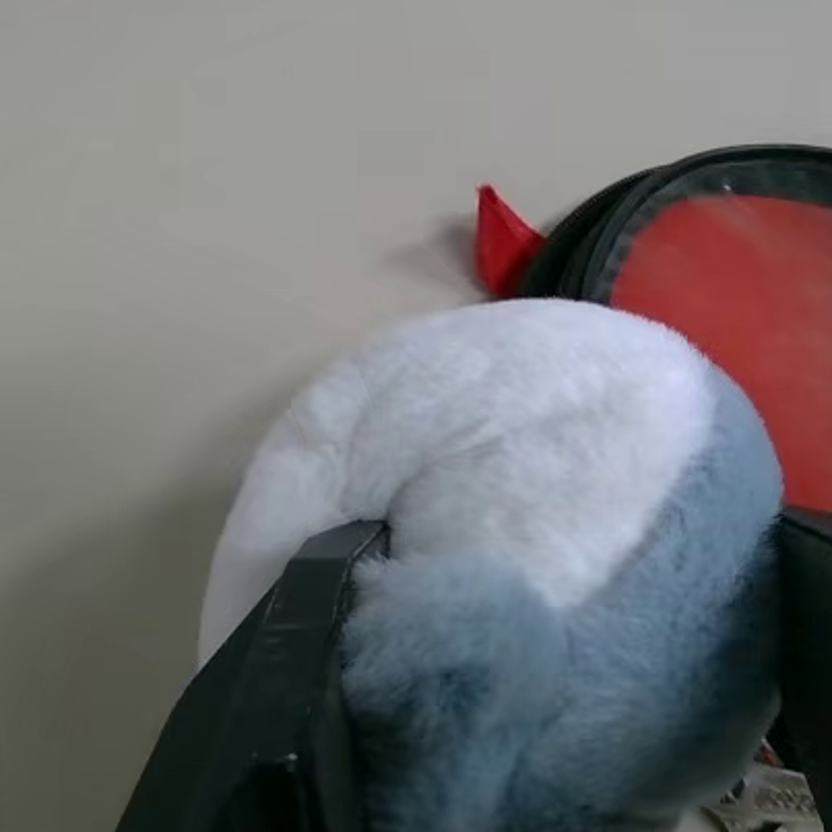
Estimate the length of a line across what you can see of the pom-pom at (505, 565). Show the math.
Actual size ≈ 6.7 cm
Edges: (331, 365), (707, 799)
Apparent size = √((707 − 331)² + (799 − 365)²) = 574 px
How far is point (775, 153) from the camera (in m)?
0.191
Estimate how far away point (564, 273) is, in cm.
16.6
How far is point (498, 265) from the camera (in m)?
0.170
